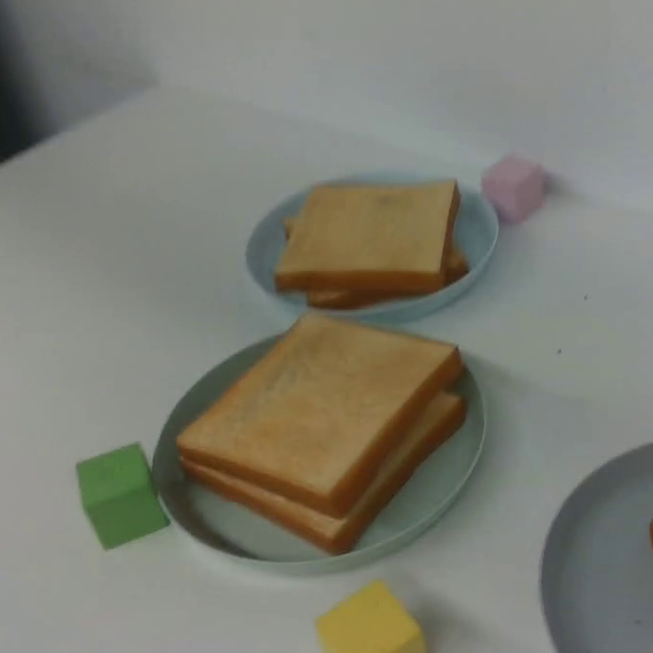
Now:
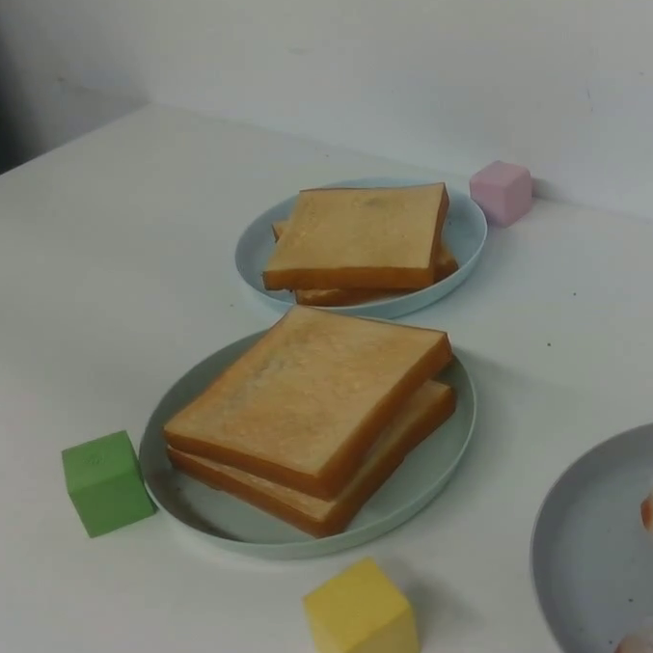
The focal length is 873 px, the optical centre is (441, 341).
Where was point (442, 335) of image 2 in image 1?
[453, 348]
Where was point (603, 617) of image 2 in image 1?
[610, 640]
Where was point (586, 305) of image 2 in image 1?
[597, 310]
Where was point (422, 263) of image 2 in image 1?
[433, 267]
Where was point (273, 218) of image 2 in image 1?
[284, 214]
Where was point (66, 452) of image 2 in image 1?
[80, 465]
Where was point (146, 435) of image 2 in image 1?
[159, 445]
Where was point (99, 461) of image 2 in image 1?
[113, 475]
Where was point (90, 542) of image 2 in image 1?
[102, 555]
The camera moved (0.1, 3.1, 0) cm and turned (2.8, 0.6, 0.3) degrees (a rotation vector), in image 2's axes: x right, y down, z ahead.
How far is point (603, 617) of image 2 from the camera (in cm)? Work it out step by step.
In image 1: (610, 640)
Lens distortion: small
Without the rotation = (610, 640) rotated by (-2.8, -0.6, -0.3) degrees = (605, 687)
Shift in y = 687 − 617 = 70 px
Pixels from centre = 687 − 341 = 346 px
Depth = (focal length × move down − pixels from centre × move ahead) / shift = (873 × 3.1 − 346 × 0) / 70 = (2706.3 − 0) / 70 = 2706.3 / 70 = 38.7 cm
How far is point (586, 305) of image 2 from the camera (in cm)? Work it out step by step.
In image 1: (597, 310)
Lens distortion: small
Without the rotation = (597, 310) rotated by (-2.8, -0.6, -0.3) degrees = (587, 352)
Shift in y = 352 − 305 = 47 px
Pixels from centre = 352 − 341 = 11 px
Depth = (focal length × move down − pixels from centre × move ahead) / shift = (873 × 3.1 − 11 × 0) / 47 = (2706.3 − 0) / 47 = 2706.3 / 47 = 57.6 cm
